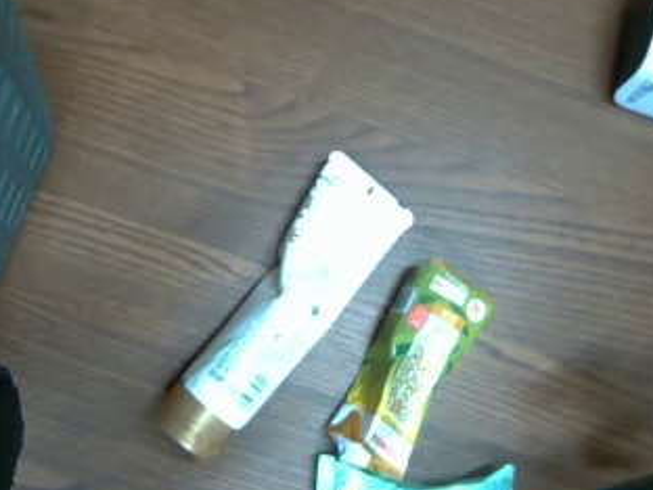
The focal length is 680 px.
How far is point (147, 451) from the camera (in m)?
0.431
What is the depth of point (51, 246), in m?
0.450
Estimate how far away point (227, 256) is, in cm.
47.0
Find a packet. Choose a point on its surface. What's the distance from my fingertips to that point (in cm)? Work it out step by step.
Where the fingertips would meet: pixel (358, 404), depth ≈ 9.5 cm
Packet: pixel (438, 315), depth ≈ 44.1 cm
Ahead = object depth - fingertip depth = 44.1 - 9.5 = 34.6 cm
Right of the fingertips ≈ 4.8 cm
Down from the fingertips ≈ 6.4 cm
Straight-line distance = sqrt(ahead^2 + right^2 + down^2) = sqrt(34.6^2 + 4.8^2 + 6.4^2) = 35.5 cm
